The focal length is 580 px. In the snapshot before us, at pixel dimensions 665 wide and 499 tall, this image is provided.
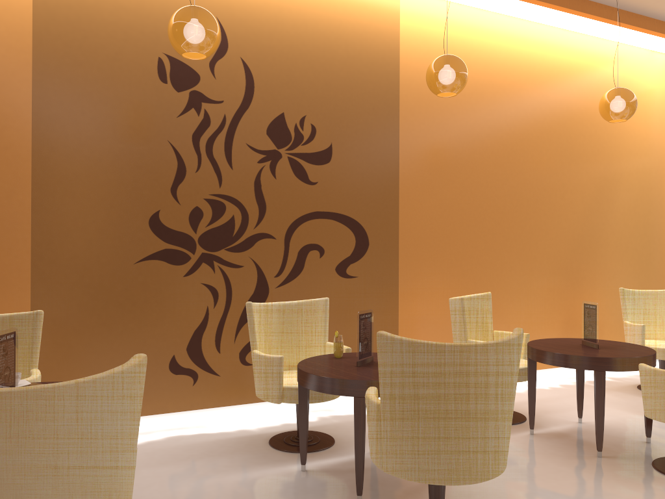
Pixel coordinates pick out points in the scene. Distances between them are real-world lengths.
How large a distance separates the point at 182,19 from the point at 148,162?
154 centimetres

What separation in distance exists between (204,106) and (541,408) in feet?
12.7

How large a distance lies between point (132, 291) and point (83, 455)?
2.77m

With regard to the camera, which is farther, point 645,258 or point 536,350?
point 645,258

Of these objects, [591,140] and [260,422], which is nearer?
[260,422]

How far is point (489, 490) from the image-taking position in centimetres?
334

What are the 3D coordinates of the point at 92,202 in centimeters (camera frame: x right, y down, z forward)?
(-179, -35, 429)

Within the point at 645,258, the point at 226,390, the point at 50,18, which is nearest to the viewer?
the point at 50,18

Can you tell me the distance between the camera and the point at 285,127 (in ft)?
16.3

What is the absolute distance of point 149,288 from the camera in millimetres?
4466

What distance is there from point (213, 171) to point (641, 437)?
3876 mm

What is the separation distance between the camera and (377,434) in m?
2.71

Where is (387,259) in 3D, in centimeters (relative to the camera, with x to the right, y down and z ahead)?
(52, 9, 542)

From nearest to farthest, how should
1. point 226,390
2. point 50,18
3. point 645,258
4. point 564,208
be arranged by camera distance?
point 50,18 < point 226,390 < point 564,208 < point 645,258

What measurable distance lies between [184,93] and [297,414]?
264cm

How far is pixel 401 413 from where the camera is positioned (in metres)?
2.58

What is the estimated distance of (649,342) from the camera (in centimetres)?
591

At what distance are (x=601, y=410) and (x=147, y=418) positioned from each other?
11.0 ft

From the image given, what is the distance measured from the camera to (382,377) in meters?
2.62

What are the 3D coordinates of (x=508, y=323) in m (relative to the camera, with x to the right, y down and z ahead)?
(1.85, 0.78, 6.07)

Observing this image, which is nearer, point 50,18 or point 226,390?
point 50,18

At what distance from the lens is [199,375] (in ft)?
15.2

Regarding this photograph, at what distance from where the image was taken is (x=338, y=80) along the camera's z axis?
17.0 feet
